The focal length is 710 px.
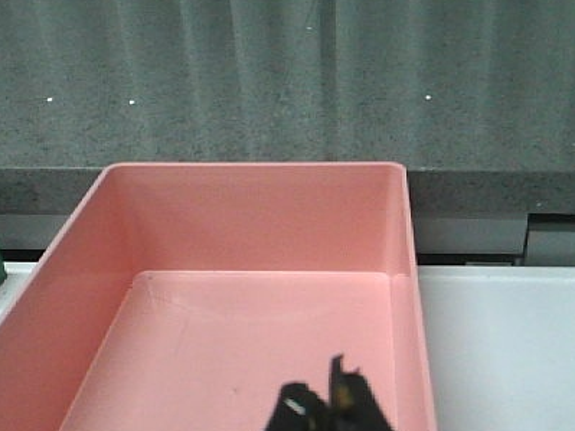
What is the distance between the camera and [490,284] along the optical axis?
577 millimetres

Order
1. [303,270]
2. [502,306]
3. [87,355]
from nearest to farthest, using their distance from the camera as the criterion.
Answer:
[87,355], [502,306], [303,270]

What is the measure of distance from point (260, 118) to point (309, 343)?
242 millimetres

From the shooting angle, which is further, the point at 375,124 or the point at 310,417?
the point at 375,124

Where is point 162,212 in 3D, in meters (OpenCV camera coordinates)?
(-0.101, -0.002, 0.580)

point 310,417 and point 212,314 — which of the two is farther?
point 212,314

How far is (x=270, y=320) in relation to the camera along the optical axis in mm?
545

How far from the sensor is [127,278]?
584 millimetres

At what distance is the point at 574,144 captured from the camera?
59.0 cm

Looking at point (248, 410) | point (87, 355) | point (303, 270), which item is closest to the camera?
point (248, 410)

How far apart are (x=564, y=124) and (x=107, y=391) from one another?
0.442 meters

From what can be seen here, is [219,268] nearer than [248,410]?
No

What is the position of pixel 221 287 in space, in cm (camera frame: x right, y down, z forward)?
(-5.5, 5.9, 58.5)

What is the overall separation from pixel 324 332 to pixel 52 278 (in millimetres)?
198

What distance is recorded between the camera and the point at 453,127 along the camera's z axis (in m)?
0.635

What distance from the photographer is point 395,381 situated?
18.93 inches

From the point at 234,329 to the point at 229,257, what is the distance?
79 mm

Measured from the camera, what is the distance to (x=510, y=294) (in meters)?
0.564

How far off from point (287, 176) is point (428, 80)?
0.265 meters

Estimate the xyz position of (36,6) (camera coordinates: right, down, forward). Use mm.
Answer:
(-366, -305, 1072)

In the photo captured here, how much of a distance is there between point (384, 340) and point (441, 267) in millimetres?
114

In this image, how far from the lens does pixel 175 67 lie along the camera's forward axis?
81.0 cm

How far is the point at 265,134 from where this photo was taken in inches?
25.04
